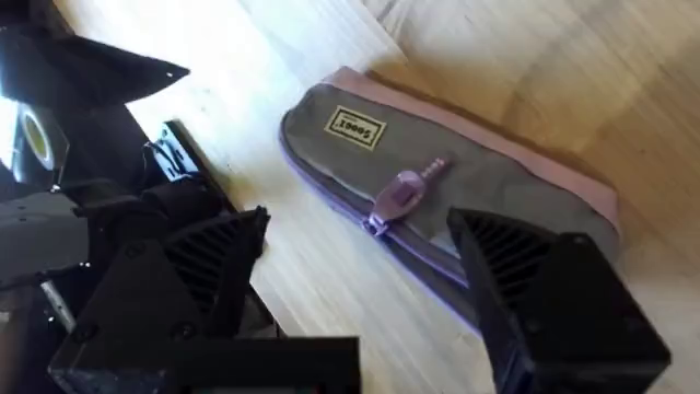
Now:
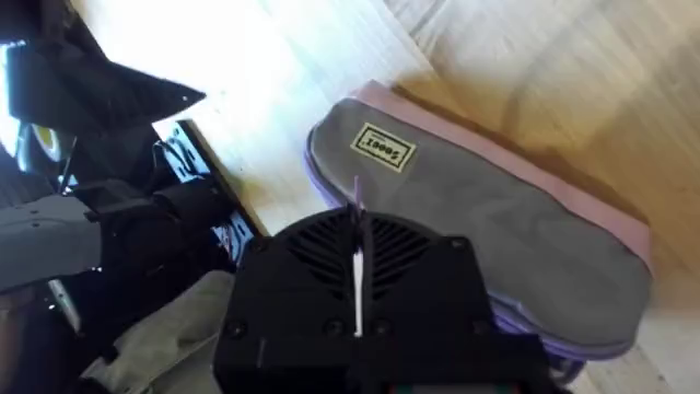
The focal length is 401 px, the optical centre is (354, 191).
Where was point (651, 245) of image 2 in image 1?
[618, 208]
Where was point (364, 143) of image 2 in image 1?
[338, 125]
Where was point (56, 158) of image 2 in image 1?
[50, 166]
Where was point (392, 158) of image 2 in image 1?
[364, 137]
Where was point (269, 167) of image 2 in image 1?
[254, 162]
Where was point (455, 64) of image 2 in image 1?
[421, 44]
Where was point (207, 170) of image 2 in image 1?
[195, 169]
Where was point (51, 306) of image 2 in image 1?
[51, 319]
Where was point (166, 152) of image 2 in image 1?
[156, 154]
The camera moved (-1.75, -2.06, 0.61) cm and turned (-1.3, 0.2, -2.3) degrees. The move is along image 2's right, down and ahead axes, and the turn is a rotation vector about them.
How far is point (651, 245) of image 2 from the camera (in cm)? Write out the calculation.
Match in image 1: (618, 208)
Lens distortion: small
Without the rotation = (618, 208) rotated by (1.3, -0.2, 2.3) degrees = (615, 209)
Disparity in x = 615 - 651 = -36 px
Pixels from centre = 615 - 354 = 261 px
Depth = (focal length * move right - pixels from centre * move ahead) / disparity = (401 * (-1.75) - 261 * 0.61) / (-36) = (-701.75 - 159.21) / (-36) = -860.96 / (-36) = 23.9 cm
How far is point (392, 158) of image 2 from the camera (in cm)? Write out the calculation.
Match in image 1: (364, 137)
Lens distortion: small
Without the rotation = (364, 137) rotated by (1.3, -0.2, 2.3) degrees = (365, 128)
Disparity in y = 128 - 158 = -30 px
Pixels from centre = 128 - 191 = -63 px
Depth = (focal length * move down - pixels from centre * move ahead) / disparity = (401 * (-2.06) - (-63) * 0.61) / (-30) = (-826.06 - (-38.43)) / (-30) = -787.63 / (-30) = 26.3 cm
